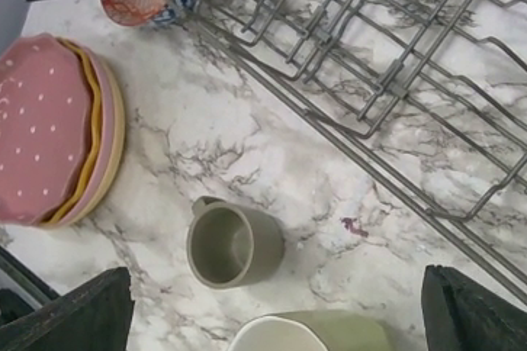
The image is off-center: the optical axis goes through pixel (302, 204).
What is the camera-relative position of the grey-beige mug, in inches, with the axes x right, y down, z forward?
=> -2.3, 1.2, 19.0
